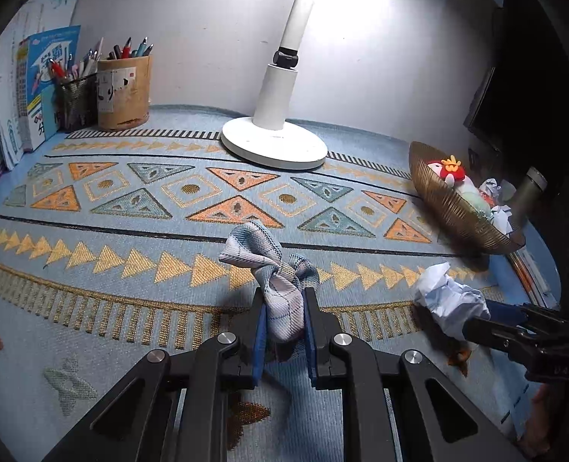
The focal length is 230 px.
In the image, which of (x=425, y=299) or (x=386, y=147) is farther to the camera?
(x=386, y=147)

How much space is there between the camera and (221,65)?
1.013ft

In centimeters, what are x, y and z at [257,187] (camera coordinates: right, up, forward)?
(-2.9, 4.7, 24.2)

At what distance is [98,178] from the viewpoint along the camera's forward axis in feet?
0.62

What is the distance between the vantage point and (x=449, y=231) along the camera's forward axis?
0.28m

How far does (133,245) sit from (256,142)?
7.91 inches

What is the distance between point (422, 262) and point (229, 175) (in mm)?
235

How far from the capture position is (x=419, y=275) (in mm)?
208

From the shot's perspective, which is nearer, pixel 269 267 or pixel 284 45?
pixel 269 267

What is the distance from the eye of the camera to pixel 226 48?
0.29m

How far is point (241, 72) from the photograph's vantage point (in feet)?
1.06

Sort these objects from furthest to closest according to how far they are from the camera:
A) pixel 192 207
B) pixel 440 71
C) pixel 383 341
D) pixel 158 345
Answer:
1. pixel 440 71
2. pixel 192 207
3. pixel 383 341
4. pixel 158 345

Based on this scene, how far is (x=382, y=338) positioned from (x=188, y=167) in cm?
25.3

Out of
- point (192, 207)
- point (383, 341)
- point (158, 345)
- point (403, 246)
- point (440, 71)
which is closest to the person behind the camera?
point (158, 345)

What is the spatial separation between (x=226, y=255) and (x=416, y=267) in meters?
0.20

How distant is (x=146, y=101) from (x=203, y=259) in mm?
311

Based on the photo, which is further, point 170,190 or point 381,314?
point 170,190

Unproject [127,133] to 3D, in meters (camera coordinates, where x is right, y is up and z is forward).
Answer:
(-0.237, 0.148, 0.269)

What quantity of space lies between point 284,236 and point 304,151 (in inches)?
6.01

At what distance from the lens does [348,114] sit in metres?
0.40

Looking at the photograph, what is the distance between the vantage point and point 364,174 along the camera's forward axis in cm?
34.1

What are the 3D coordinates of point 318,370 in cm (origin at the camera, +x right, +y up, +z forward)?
(1.1, -4.6, 6.7)

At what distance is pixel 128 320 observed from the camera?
0.11 m
